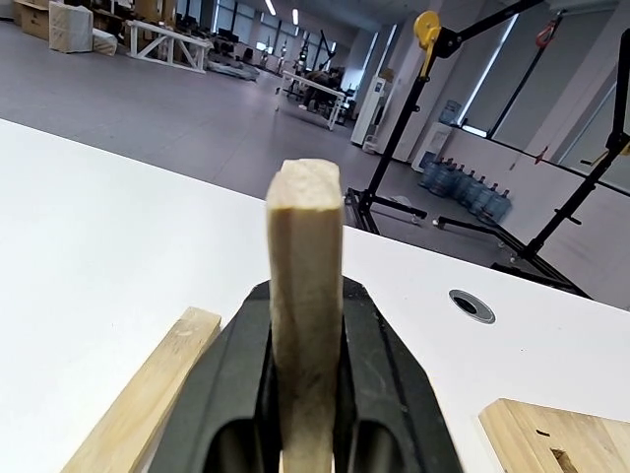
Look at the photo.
Question: Pixel (444, 320) — depth? Answer in mm. Use a full sentence.
Answer: Seen from the camera, pixel (444, 320) lies at a depth of 328 millimetres.

Question: hey which is further back, pixel (199, 344) or the crossbar located at (305, 255)
Use a full sentence.
Answer: Of pixel (199, 344) and the crossbar located at (305, 255), the more remote from the camera is pixel (199, 344).

Question: Give the 3D distance separating pixel (129, 351) and pixel (55, 405). Answer in mm. Use a full sentence.
Answer: Taking depth into account, pixel (129, 351) and pixel (55, 405) are 43 millimetres apart.

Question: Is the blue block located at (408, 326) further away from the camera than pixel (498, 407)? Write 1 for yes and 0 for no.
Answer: I can't spot any blue block.

